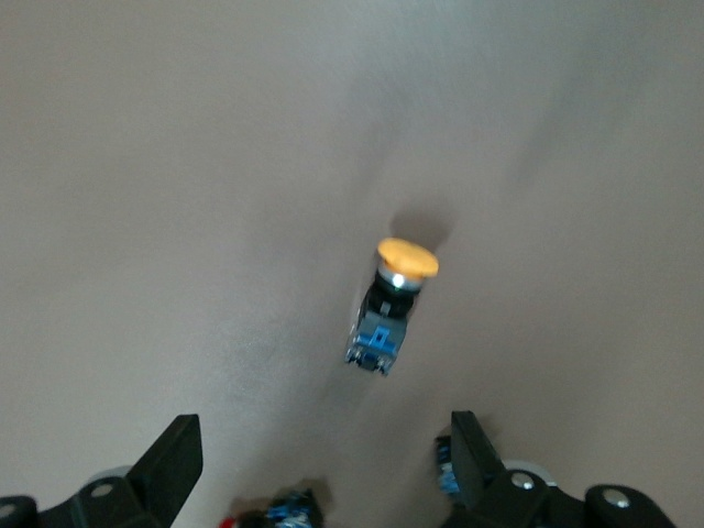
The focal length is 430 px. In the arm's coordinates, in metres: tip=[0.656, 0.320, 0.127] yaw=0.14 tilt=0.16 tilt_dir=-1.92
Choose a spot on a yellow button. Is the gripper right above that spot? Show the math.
Yellow button: at (391, 308)
Going straight down, the gripper lands at: (351, 303)
Gap right in the picture ≈ 0.026 m
Gap up in the picture ≈ 0.008 m
Picture right, in the arm's axes = (cos(yaw), sin(yaw)) = (cos(0.14), sin(0.14)) = (0.990, 0.140)
Picture up, in the arm's axes = (-sin(yaw), cos(yaw)) = (-0.140, 0.990)
Move = gap right · picture right + gap up · picture up = 0.026 · (0.990, 0.140) + 0.008 · (-0.140, 0.990) = (0.025, 0.012) m
New position = tip + move = (0.656, 0.320) + (0.025, 0.012) = (0.681, 0.332) m
Length of the move = √(0.025² + 0.012²) = 0.028 m
Lined up (within 0.02 m)? 0.028 ≥ 0.02, so no
